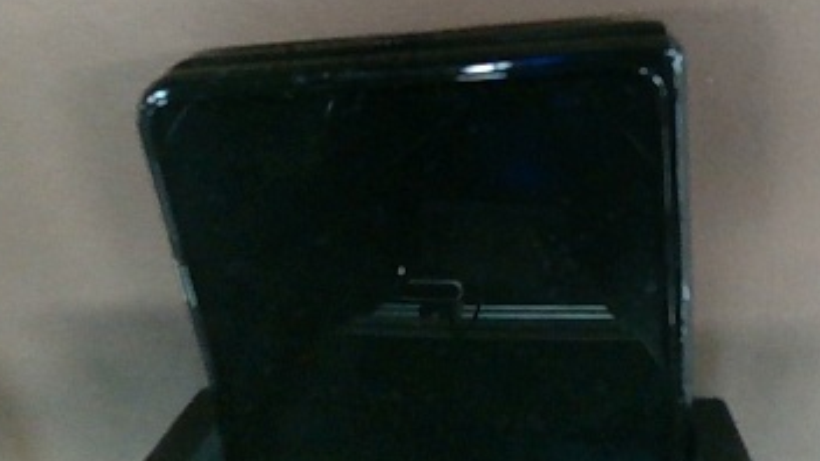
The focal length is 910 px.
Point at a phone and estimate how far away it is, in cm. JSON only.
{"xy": [427, 227], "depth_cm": 12.4}
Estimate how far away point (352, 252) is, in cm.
12.6
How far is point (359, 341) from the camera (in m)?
0.13
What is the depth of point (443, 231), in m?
0.12
